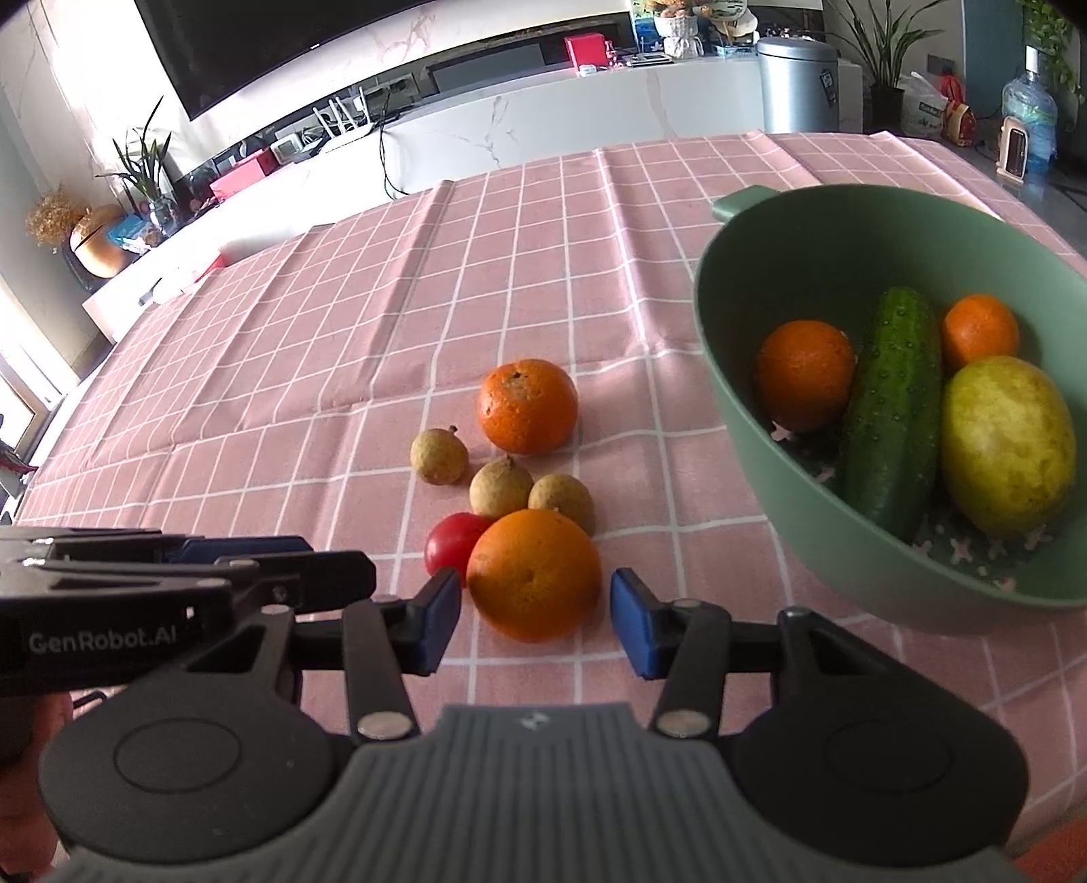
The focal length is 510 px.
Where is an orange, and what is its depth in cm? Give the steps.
Position in the image: (534, 568)
Edge pixels: (488, 529), (582, 624)
Apparent span = √((582 - 488)² + (624 - 529)²) = 134 px
True span ≈ 4.3 cm
Distance = focal length · true span / apparent span = 510 · 4.3 / 134 = 16.4 cm
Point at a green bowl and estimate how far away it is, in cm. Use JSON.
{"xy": [813, 253], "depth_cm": 18.5}
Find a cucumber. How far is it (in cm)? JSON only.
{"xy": [888, 455], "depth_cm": 13.1}
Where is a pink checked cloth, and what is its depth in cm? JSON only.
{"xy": [270, 400], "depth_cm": 31.7}
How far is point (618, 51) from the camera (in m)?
1.30
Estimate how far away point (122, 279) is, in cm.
162.8
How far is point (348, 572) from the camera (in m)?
0.14
